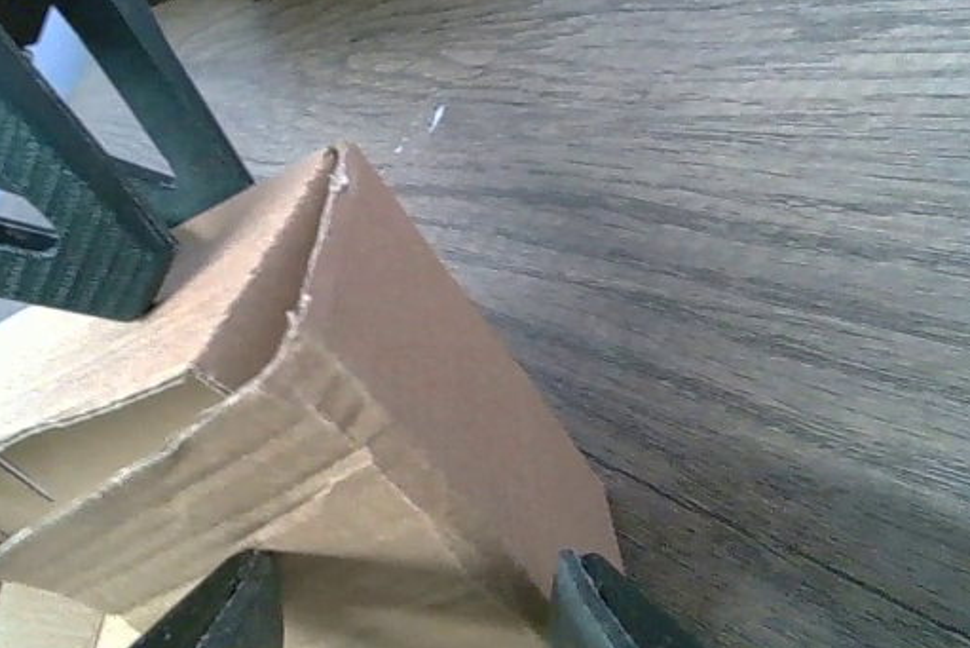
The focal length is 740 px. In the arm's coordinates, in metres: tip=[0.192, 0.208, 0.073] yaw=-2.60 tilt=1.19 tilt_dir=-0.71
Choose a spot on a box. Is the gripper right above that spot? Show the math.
Box: pixel (407, 350)
Where the gripper would land: (414, 598)
Error right in the picture ≈ 0.011 m
Error up in the picture ≈ 0.025 m
Picture right, in the arm's axes = (cos(yaw), sin(yaw)) = (cos(-2.60), sin(-2.60)) = (-0.857, -0.516)
Picture up, in the arm's axes = (-sin(yaw), cos(yaw)) = (0.516, -0.857)
Move = error right * picture right + error up * picture up = 0.011 * (-0.857, -0.516) + 0.025 * (0.516, -0.857) = (0.003, -0.027) m
New position = tip + move = (0.192, 0.208) + (0.003, -0.027) = (0.195, 0.181) m
Length of the move = sqrt(0.003^2 + (-0.027)^2) = 0.027 m
Lined up (within 0.02 m)? 0.027 >= 0.02, so no
